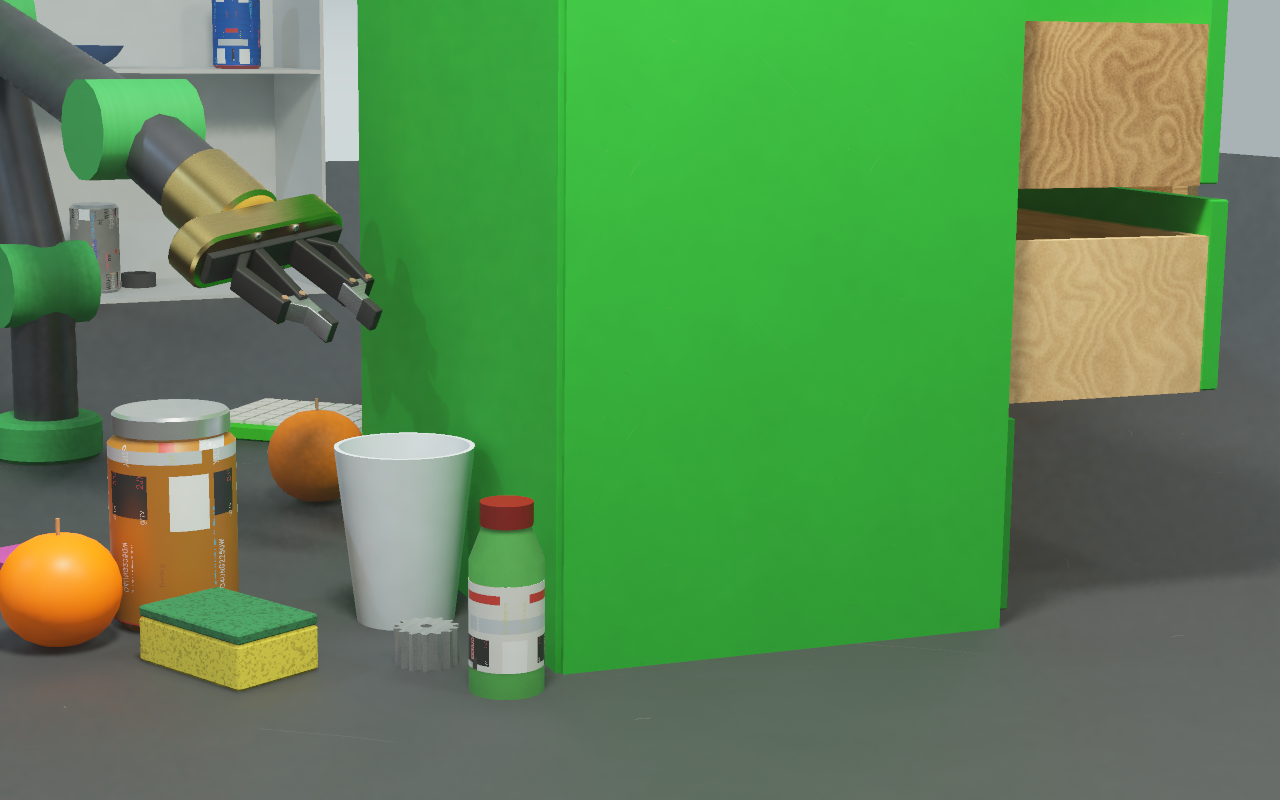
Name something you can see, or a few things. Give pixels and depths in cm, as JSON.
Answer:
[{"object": "bottle", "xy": [506, 602], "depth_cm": 113.7}, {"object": "jar", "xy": [171, 501], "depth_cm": 124.5}]

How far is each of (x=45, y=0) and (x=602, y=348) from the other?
199.6 centimetres

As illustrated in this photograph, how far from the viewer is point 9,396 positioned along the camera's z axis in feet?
6.83

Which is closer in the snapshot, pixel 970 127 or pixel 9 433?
pixel 970 127

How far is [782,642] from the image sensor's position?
1.24 metres

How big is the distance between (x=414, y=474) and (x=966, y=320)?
0.35m

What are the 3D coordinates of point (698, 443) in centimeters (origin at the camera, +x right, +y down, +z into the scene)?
(3.4, 2.5, 120.1)

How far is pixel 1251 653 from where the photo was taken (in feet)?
4.11

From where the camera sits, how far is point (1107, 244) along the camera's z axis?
1.30m

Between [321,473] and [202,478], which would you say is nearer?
[202,478]

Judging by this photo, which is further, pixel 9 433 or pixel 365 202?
pixel 9 433

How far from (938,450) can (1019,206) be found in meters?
0.34

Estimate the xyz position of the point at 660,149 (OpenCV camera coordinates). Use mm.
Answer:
(12, -141, 1163)

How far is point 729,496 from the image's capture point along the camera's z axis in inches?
47.81

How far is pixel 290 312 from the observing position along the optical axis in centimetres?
135.3

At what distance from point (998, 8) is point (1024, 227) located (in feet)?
1.02

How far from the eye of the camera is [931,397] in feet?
4.11

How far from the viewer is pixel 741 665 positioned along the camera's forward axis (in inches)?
47.84
